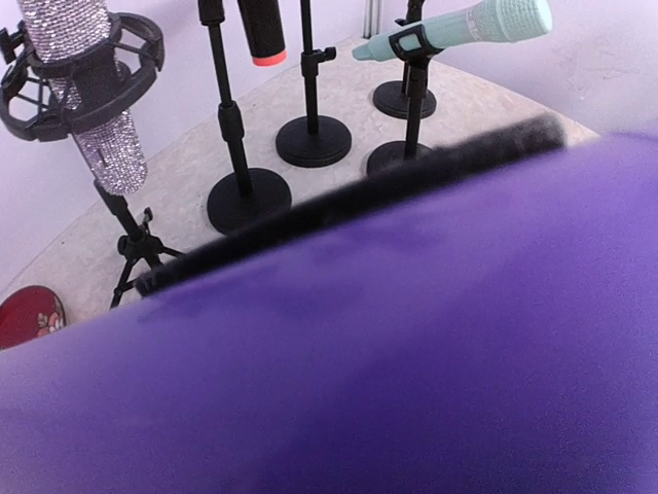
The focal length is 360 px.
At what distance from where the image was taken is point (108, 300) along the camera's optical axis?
377 millimetres

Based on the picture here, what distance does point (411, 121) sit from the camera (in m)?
0.412

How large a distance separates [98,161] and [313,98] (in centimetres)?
33.4

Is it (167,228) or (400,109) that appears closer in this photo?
(167,228)

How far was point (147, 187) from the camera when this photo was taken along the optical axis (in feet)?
1.587

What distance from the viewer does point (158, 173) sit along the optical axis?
1.644 feet

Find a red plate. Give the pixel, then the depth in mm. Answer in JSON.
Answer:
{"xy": [26, 314], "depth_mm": 349}

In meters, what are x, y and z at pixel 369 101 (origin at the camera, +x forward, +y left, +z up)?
(0.602, -0.069, 0.257)

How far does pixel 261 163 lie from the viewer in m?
0.506

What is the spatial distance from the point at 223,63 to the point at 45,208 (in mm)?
334

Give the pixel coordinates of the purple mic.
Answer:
(411,340)

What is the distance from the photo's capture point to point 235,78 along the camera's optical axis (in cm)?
58.4

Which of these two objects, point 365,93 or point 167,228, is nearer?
point 167,228

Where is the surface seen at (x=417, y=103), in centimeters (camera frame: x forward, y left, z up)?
(38.8, -10.1, 16.6)

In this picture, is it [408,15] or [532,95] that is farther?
[532,95]

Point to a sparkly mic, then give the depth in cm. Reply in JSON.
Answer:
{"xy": [118, 154], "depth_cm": 19.2}

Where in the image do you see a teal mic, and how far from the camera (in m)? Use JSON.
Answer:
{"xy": [463, 26], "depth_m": 0.266}

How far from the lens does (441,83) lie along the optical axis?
64.7cm

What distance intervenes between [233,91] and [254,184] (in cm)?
26.0

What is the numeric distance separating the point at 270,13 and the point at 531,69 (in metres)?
0.662

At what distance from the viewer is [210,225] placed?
17.28 inches
